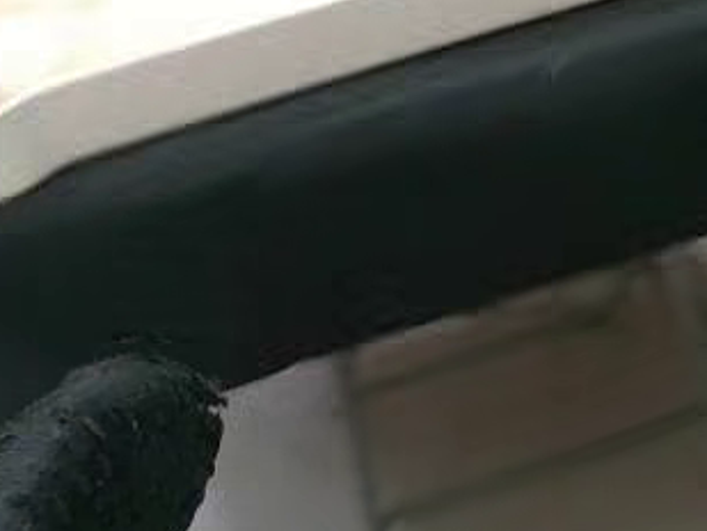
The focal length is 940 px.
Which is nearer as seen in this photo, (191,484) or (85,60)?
(191,484)

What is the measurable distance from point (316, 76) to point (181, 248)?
9.1 centimetres

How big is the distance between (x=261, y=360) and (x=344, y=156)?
92 mm

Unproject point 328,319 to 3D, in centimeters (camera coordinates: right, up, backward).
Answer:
(-1.0, -2.3, -38.7)

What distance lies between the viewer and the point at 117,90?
361mm

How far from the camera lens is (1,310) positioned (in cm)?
35.2

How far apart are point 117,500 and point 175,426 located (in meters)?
0.015

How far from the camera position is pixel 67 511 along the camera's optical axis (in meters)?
0.071

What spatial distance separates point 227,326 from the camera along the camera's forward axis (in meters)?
0.378

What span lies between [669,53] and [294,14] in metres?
0.155

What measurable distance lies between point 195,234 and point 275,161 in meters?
0.041

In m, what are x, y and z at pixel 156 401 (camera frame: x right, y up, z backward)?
(-0.019, -0.013, -0.090)

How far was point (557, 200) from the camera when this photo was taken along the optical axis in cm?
38.7

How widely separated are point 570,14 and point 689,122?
7.1 cm

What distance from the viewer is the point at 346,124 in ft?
1.203

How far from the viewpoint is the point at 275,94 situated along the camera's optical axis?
1.257ft

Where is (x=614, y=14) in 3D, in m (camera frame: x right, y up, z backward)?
(0.113, 0.108, -0.400)

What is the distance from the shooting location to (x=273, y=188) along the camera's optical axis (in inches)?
14.20

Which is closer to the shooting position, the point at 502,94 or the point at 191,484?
the point at 191,484

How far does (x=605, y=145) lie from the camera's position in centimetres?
38.2
